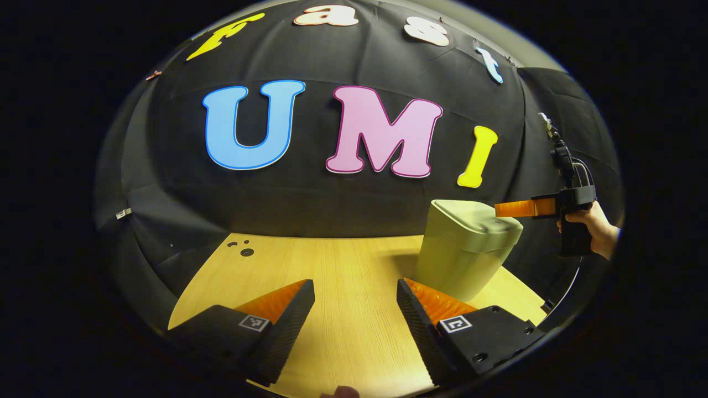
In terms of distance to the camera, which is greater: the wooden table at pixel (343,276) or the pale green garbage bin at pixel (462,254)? the wooden table
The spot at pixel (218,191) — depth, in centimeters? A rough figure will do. 45 centimeters
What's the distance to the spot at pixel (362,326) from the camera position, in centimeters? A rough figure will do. 31 centimeters
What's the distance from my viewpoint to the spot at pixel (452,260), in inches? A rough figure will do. 12 inches
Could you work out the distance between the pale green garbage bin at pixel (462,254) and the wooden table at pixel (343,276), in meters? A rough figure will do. 0.34 meters
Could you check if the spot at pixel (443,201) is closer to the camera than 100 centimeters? yes
